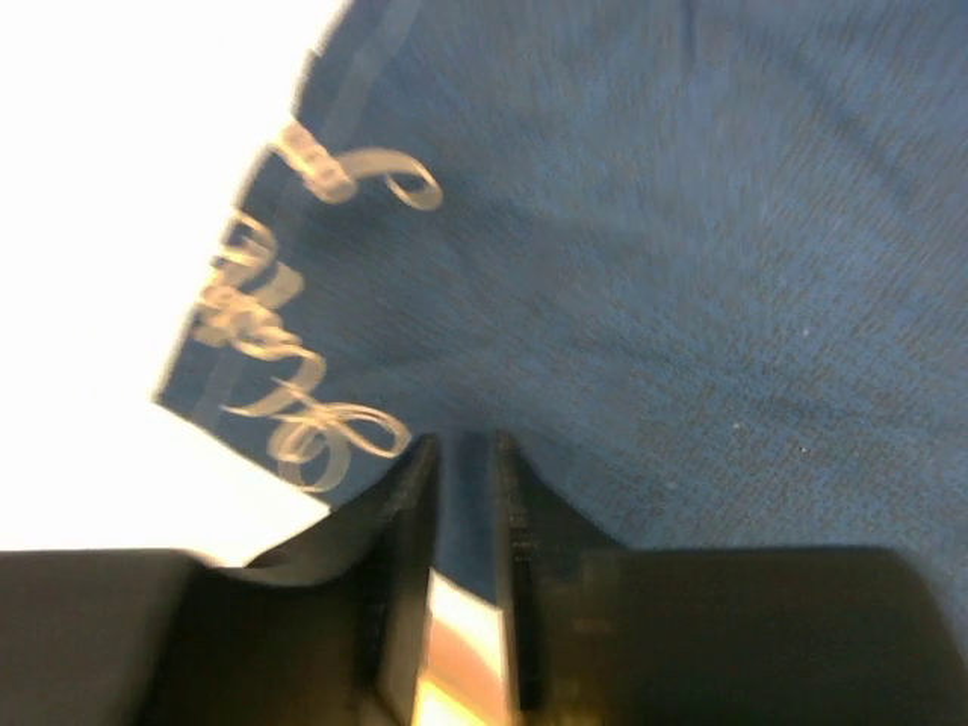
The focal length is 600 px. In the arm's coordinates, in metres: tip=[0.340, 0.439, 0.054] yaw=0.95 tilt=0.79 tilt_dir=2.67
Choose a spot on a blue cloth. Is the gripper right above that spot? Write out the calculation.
Blue cloth: at (684, 273)
Where the gripper would land: (478, 429)
Gap right in the image ≈ 0.055 m
Gap up in the image ≈ 0.042 m
Image right, in the arm's axes = (cos(yaw), sin(yaw)) = (cos(0.95), sin(0.95)) = (0.582, 0.813)
Image up, in the arm's axes = (-sin(yaw), cos(yaw)) = (-0.813, 0.582)
Move = gap right × image right + gap up × image up = 0.055 × (0.582, 0.813) + 0.042 × (-0.813, 0.582) = (-0.002, 0.069) m
Target = tip + move = (0.340, 0.439) + (-0.002, 0.069) = (0.338, 0.508) m
Length of the move = √((-0.002)² + 0.069²) = 0.069 m
Lined up (within 0.02 m)? 0.069 ≥ 0.02, so no
